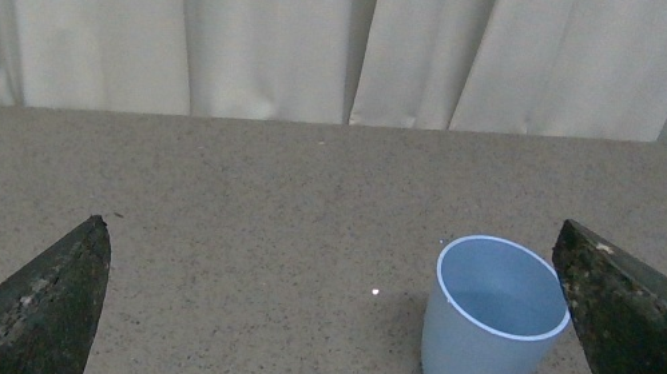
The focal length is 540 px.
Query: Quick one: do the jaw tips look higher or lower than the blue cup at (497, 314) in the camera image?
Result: higher
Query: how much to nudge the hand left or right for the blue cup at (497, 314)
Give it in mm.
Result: right 146 millimetres
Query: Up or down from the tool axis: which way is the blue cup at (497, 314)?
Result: down
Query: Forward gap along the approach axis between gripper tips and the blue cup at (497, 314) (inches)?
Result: 7.3 inches
